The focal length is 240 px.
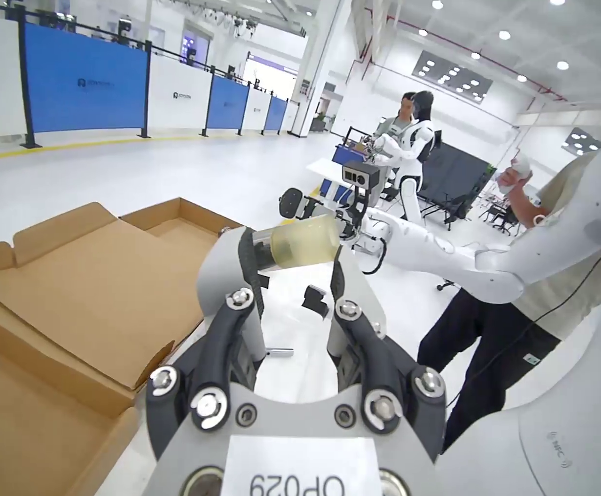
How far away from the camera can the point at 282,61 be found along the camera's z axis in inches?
228.91

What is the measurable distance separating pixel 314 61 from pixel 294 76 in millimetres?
742

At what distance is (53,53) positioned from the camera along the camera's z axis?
1.851 meters

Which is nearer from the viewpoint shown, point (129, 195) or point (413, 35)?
point (129, 195)

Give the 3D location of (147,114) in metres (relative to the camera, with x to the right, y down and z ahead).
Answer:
(-2.151, -1.877, 3.141)

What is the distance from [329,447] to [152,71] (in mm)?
4157

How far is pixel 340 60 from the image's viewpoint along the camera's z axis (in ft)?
20.669

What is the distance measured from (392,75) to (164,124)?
5.984 metres

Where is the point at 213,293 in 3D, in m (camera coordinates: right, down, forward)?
(-0.036, 0.019, 0.097)

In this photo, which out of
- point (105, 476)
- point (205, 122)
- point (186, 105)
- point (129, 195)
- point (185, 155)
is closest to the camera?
point (105, 476)

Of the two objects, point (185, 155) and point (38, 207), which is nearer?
point (38, 207)

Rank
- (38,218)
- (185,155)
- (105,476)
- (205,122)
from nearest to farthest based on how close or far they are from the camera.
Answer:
1. (105,476)
2. (38,218)
3. (185,155)
4. (205,122)

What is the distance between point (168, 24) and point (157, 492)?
267.64 inches

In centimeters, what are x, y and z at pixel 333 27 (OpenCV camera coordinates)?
(72.5, -474.7, 487.5)

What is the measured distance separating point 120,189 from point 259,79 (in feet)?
18.123

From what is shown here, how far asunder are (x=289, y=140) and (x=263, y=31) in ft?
8.970

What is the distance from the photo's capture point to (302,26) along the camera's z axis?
16.510ft

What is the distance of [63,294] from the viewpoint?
336 millimetres

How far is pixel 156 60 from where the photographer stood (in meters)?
2.840

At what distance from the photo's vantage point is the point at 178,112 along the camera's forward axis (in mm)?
3565

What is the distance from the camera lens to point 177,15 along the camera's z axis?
441.2cm

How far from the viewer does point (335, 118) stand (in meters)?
6.858

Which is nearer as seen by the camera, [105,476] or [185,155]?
[105,476]
